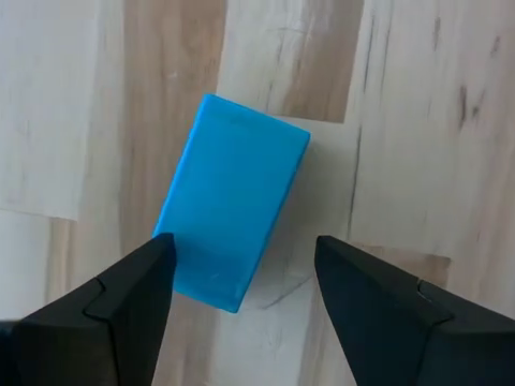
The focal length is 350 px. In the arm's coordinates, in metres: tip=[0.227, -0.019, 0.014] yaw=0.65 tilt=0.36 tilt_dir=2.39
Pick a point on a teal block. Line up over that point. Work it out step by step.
Teal block: at (232, 203)
Going straight down, the gripper lands at: (244, 256)
Offset right in the picture ≈ -0.003 m
Offset up in the picture ≈ 0.017 m
Picture right, in the arm's axes = (cos(yaw), sin(yaw)) = (cos(0.65), sin(0.65)) = (0.796, 0.605)
Picture up, in the arm's axes = (-sin(yaw), cos(yaw)) = (-0.605, 0.796)
Move = offset right × picture right + offset up × picture up = -0.003 × (0.796, 0.605) + 0.017 × (-0.605, 0.796) = (-0.013, 0.012) m
New position = tip + move = (0.227, -0.019) + (-0.013, 0.012) = (0.214, -0.007) m
Length of the move = √((-0.013)² + 0.012²) = 0.018 m
Lined up before moving (within 0.02 m)? 0.018 < 0.02, so yes
